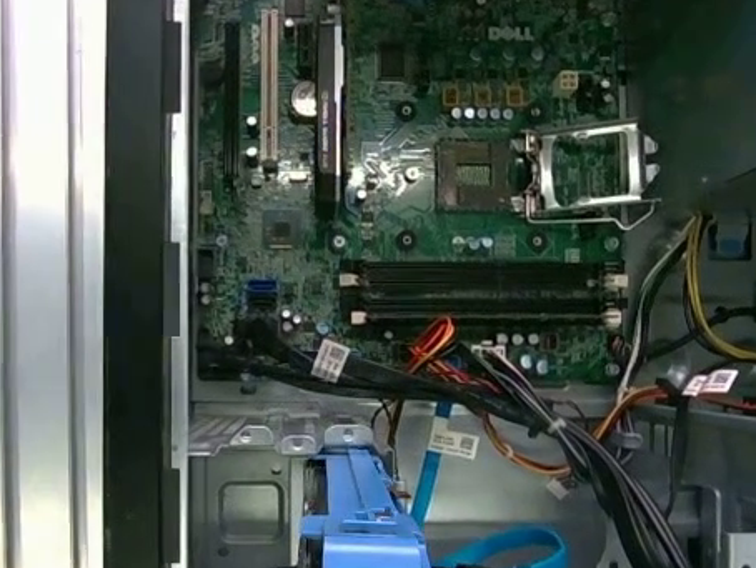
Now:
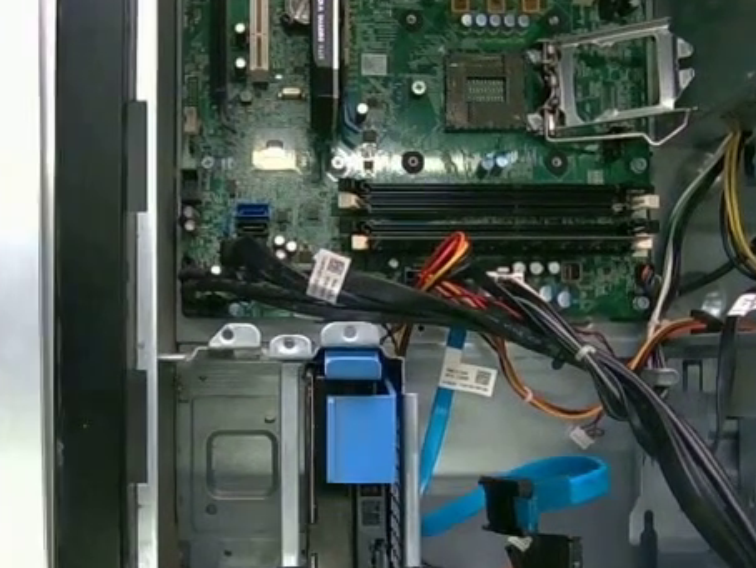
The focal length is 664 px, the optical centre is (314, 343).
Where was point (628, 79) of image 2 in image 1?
[602, 165]
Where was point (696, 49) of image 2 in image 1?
[662, 145]
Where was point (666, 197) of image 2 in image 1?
[637, 272]
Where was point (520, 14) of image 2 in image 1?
[505, 107]
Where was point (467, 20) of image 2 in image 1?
[456, 113]
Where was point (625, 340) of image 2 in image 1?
[597, 401]
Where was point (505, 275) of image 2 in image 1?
[488, 348]
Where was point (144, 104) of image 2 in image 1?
[177, 245]
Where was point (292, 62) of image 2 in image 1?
[298, 150]
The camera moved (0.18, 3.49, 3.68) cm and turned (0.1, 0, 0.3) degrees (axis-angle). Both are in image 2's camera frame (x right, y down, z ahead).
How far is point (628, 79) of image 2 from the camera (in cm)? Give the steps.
In image 1: (602, 165)
Lens distortion: small
With the camera's turn undone = (602, 165) rotated by (-0.1, 0, -0.3) degrees = (601, 165)
Shift in y = 165 - 79 = 86 px
Pixels from centre = 165 - 343 = -178 px
Depth = (focal length × move down - pixels from centre × move ahead) / shift = (664 × 3.49 - (-178) × 3.68) / 86 = (2317.36 - (-655.04)) / 86 = 2972.4 / 86 = 34.6 cm
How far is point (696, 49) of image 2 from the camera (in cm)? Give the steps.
In image 1: (662, 145)
Lens distortion: small
With the camera's turn undone = (662, 145) rotated by (-0.1, 0, -0.3) degrees = (661, 144)
Shift in y = 144 - 49 = 95 px
Pixels from centre = 144 - 343 = -199 px
Depth = (focal length × move down - pixels from centre × move ahead) / shift = (664 × 3.49 - (-199) × 3.68) / 95 = (2317.36 - (-732.32)) / 95 = 3049.68 / 95 = 32.1 cm
